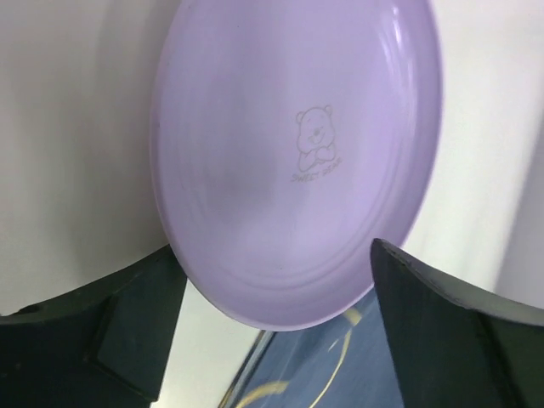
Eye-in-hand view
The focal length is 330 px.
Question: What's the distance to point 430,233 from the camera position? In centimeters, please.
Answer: 30.0 cm.

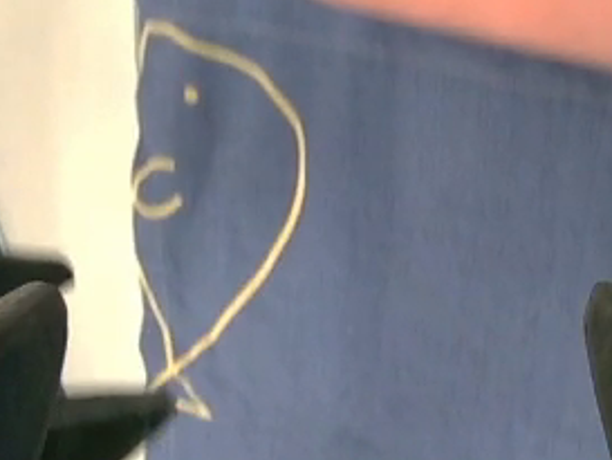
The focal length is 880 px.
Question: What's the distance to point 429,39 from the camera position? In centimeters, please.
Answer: 31.4 cm.

